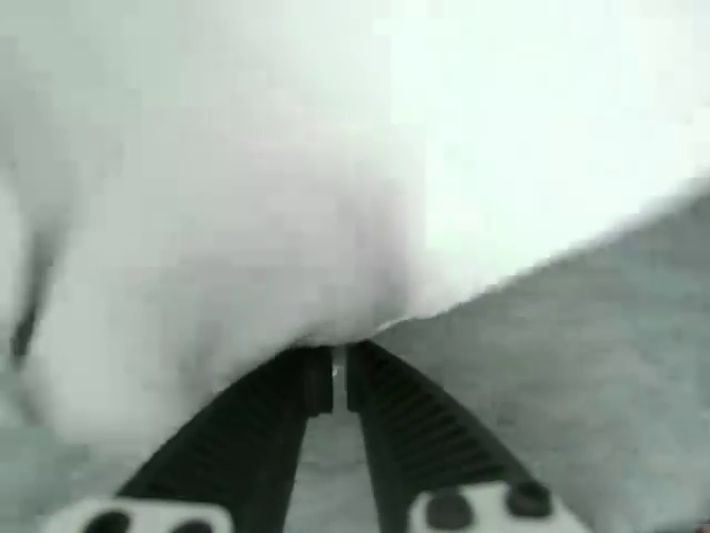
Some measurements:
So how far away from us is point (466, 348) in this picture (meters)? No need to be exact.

0.14 meters

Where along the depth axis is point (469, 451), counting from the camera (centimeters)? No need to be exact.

10 centimeters

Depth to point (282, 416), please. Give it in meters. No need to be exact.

0.11 meters

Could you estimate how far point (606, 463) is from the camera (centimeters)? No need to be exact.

18 centimeters

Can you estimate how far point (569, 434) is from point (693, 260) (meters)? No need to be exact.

0.07 meters

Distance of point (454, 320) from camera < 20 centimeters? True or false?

true

